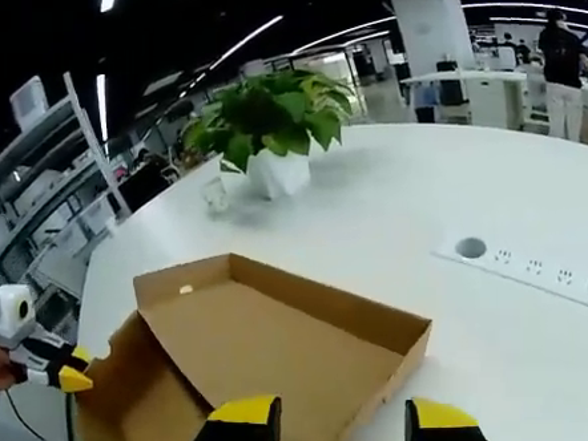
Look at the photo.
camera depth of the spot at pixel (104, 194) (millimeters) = 1908
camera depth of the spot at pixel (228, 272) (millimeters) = 388
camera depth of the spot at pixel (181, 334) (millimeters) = 242
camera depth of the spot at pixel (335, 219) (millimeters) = 478
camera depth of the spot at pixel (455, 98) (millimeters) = 3185
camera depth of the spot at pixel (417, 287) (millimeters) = 285
